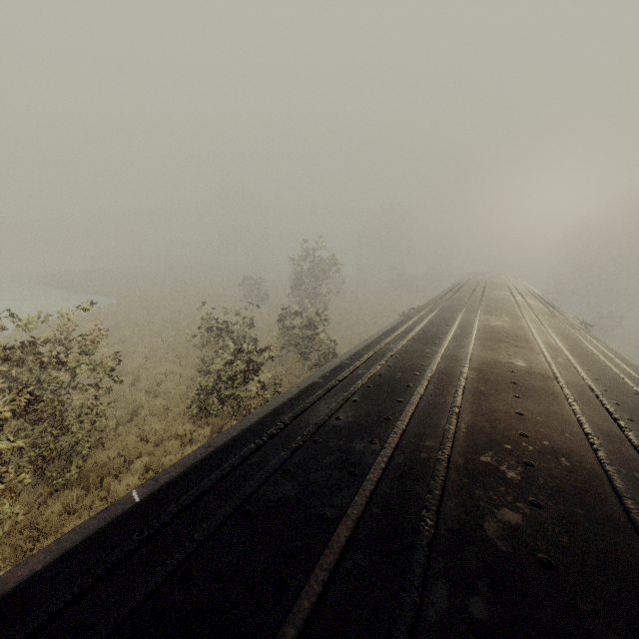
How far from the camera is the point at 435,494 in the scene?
1.49 m

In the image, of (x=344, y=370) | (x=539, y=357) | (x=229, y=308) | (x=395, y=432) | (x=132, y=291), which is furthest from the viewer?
(x=132, y=291)

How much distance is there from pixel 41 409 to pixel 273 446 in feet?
25.6

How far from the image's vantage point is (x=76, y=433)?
24.3ft

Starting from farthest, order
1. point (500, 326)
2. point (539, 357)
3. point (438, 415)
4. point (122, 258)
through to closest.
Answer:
point (122, 258) → point (500, 326) → point (539, 357) → point (438, 415)

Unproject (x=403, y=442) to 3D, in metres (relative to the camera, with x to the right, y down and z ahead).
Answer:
(0.52, 0.76, 1.98)

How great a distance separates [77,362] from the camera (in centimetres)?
704

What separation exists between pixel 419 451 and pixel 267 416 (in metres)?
1.15

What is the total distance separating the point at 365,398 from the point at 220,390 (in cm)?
851

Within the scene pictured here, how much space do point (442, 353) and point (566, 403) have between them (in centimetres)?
129

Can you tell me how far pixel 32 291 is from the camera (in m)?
30.4

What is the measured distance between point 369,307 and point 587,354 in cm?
3033

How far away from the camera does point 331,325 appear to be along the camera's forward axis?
25422mm

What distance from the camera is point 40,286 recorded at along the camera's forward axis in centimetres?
3253

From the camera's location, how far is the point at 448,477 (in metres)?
1.65

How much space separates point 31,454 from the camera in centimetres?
717

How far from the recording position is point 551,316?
25.0ft

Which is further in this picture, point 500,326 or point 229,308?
point 229,308

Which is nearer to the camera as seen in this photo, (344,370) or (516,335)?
(344,370)

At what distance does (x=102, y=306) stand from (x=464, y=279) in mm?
28163

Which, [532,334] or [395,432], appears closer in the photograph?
[395,432]
